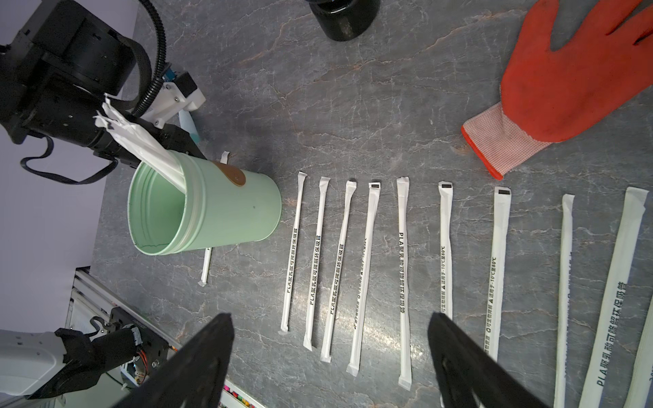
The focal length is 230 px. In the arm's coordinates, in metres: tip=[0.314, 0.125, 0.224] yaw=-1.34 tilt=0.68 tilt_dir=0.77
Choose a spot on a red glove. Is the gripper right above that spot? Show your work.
Red glove: at (563, 88)
Spot straight below the gripper: (394, 259)
Offset right in the picture ≈ 0.167 m
Offset up in the picture ≈ 0.165 m
Picture right, in the arm's axes = (cos(yaw), sin(yaw)) = (cos(-1.34), sin(-1.34)) = (0.229, -0.973)
Picture up, in the arm's axes = (-sin(yaw), cos(yaw)) = (0.973, 0.229)
Move = offset right · picture right + offset up · picture up = 0.167 · (0.229, -0.973) + 0.165 · (0.973, 0.229) = (0.199, -0.125) m
Goal = tip + move = (0.314, 0.125) + (0.199, -0.125) = (0.513, 0.000) m
Length of the move = √(0.199² + (-0.125)²) = 0.235 m
Lined up (within 0.02 m)? 0.235 ≥ 0.02, so no
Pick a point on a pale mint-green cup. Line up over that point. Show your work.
Pale mint-green cup: at (223, 213)
Spot straight below the gripper: (394, 259)
Offset right in the picture ≈ -0.176 m
Offset up in the picture ≈ 0.052 m
Picture right, in the arm's axes = (cos(yaw), sin(yaw)) = (cos(-1.34), sin(-1.34)) = (0.229, -0.973)
Picture up, in the arm's axes = (-sin(yaw), cos(yaw)) = (0.973, 0.229)
Move = offset right · picture right + offset up · picture up = -0.176 · (0.229, -0.973) + 0.052 · (0.973, 0.229) = (0.010, 0.183) m
Goal = tip + move = (0.314, 0.125) + (0.010, 0.183) = (0.324, 0.308) m
Length of the move = √(0.010² + 0.183²) = 0.183 m
Lined up before moving (within 0.02 m)? 0.183 ≥ 0.02, so no
